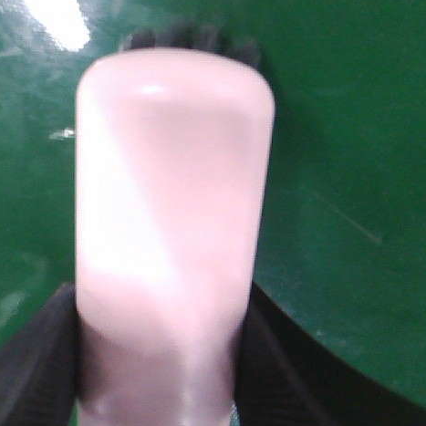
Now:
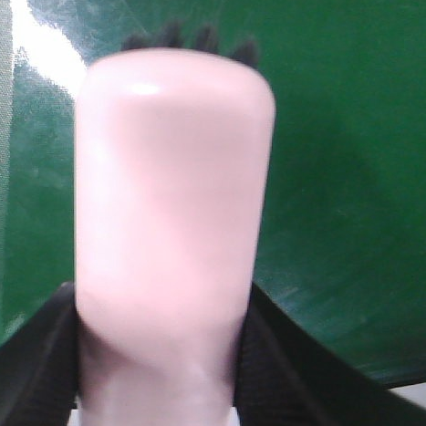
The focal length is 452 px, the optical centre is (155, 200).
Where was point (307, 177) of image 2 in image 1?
[400, 357]
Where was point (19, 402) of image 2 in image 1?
on the gripper
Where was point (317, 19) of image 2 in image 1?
out of view
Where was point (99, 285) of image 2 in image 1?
moved
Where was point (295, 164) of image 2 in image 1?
[386, 340]
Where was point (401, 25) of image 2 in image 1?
out of view
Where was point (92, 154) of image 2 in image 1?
moved
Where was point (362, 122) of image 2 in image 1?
out of view
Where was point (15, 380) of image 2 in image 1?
on the gripper
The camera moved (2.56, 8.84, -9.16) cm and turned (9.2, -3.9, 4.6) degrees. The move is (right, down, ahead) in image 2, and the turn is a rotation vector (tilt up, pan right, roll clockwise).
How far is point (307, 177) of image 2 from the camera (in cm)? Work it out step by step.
Same point in image 1: (400, 357)
Lens distortion: small
With the camera's turn undone = (400, 357) rotated by (-9.2, 3.9, -4.6) degrees = (478, 428)
Parallax in y = 428 − 177 = 251 px
Pixels from centre = 428 − 200 = 228 px
Depth = (focal length × move down − pixels from centre × move ahead) ÷ parallax = (452 × 8.84 − 228 × (-9.16)) ÷ 251 = (3995.68 − (-2088.48)) ÷ 251 = 6084.16 ÷ 251 = 24.2 cm
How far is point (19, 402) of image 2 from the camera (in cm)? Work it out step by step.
Same point in image 1: it moves with the camera, so can't triangulate
Depth by eye ≈ 7.8 cm
